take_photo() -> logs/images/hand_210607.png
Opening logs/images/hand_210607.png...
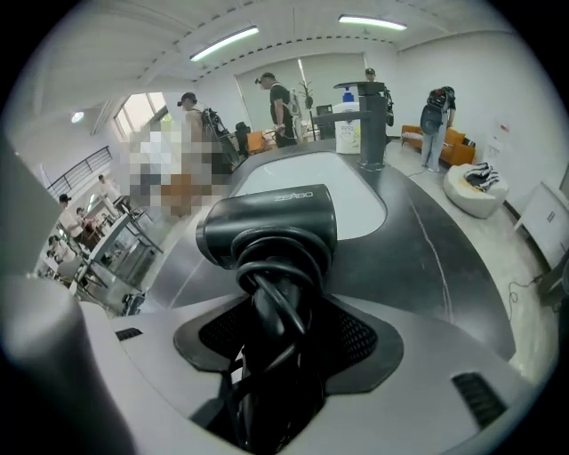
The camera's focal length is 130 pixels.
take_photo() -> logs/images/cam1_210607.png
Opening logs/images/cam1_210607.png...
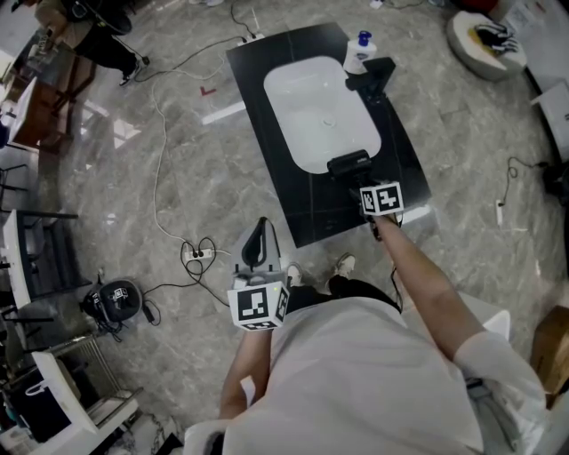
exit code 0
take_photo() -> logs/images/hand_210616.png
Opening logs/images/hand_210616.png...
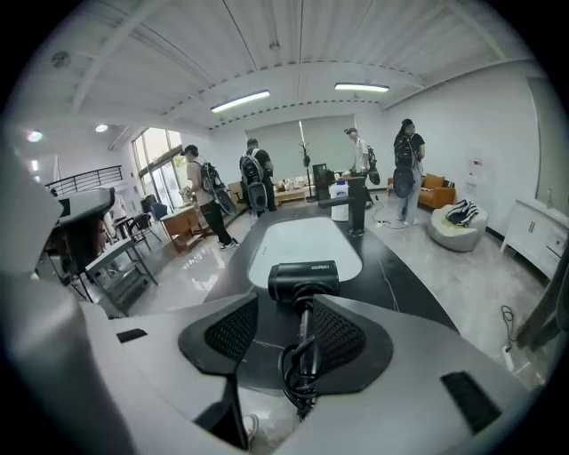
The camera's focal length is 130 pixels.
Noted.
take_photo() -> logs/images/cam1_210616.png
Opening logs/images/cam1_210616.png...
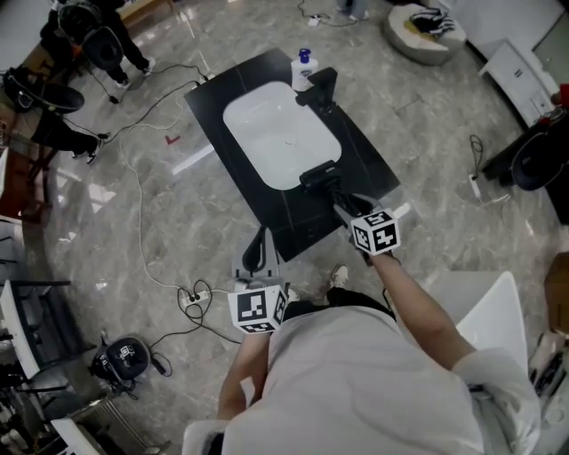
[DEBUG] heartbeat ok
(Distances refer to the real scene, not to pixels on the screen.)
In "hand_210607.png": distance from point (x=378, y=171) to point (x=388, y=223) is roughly 16.4 cm
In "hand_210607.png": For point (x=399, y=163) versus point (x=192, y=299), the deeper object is point (x=399, y=163).
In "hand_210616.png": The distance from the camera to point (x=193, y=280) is 152.9 cm.
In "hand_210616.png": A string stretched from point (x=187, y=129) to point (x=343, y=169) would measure 458.1 cm.
